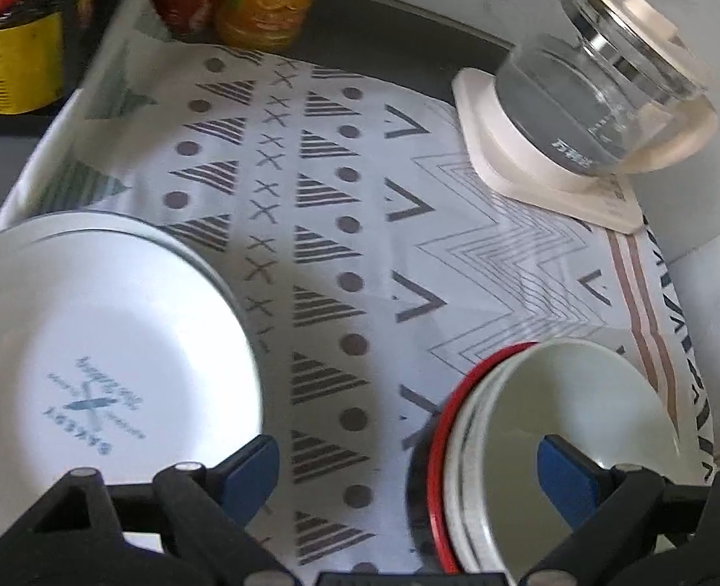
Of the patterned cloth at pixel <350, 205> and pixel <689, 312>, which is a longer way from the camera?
The farther one is pixel <689, 312>.
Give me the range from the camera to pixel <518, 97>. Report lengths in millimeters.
Roughly 374 millimeters.
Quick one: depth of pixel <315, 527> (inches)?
Approximately 9.6 inches.
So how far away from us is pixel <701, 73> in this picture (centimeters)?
It's 29.9 centimeters away.
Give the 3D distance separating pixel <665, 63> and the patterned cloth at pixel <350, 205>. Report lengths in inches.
I'd say 10.5 inches.
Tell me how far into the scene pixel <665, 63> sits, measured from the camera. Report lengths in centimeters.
Looks like 27.9 centimeters.
